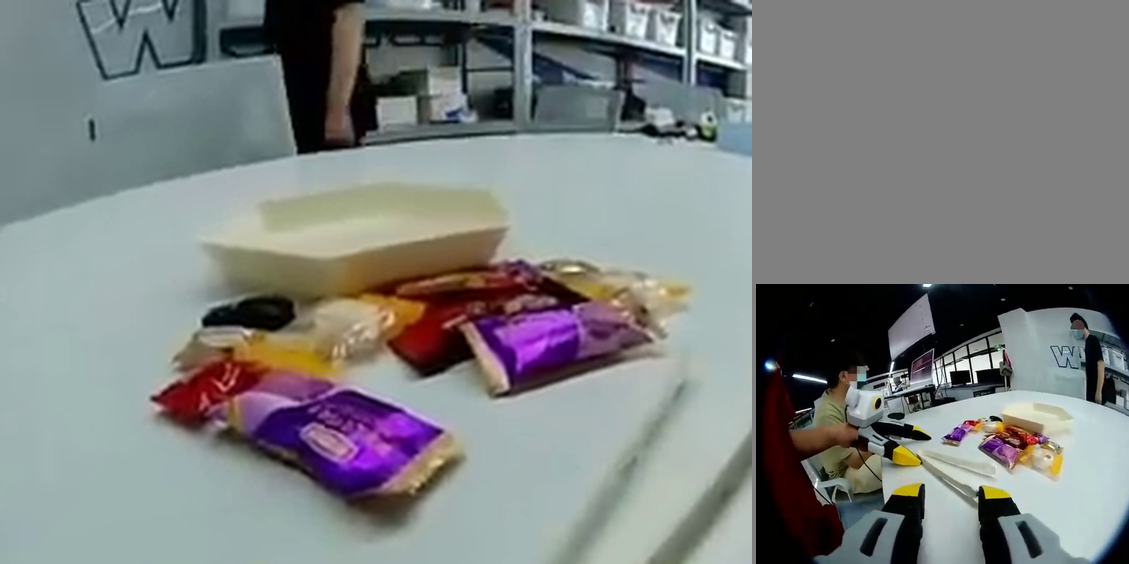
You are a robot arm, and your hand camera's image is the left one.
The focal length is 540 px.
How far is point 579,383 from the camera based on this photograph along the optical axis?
0.206 m

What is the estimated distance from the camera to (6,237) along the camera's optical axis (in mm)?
795

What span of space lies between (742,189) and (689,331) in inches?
22.16

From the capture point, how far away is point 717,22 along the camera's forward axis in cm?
354.0

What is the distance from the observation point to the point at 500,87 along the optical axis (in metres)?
3.028

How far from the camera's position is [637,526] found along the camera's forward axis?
0.423 ft

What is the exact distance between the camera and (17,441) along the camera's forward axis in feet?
0.660

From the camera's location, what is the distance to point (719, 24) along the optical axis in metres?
3.547

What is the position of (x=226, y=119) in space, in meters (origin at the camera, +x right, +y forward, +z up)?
(-0.343, 1.155, 0.369)

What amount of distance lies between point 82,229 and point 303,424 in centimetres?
67.2

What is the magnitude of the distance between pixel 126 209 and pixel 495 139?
83.7 cm

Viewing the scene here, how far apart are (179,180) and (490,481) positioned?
997 mm

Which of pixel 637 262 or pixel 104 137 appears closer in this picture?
pixel 637 262

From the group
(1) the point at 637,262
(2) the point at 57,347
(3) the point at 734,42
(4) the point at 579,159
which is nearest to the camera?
(2) the point at 57,347

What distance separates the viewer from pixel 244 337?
0.828 ft

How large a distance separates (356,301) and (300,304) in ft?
0.186

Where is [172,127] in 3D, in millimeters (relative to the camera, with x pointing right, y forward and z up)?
(-460, 1120, 352)

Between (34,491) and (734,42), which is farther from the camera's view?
(734,42)

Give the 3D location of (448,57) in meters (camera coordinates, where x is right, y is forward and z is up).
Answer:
(0.378, 2.919, 1.300)

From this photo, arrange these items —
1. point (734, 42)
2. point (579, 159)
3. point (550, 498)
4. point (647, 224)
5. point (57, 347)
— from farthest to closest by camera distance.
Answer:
1. point (734, 42)
2. point (579, 159)
3. point (647, 224)
4. point (57, 347)
5. point (550, 498)

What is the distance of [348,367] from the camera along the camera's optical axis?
0.235 meters

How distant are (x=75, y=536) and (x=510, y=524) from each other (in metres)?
0.141

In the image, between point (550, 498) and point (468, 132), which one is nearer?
point (550, 498)
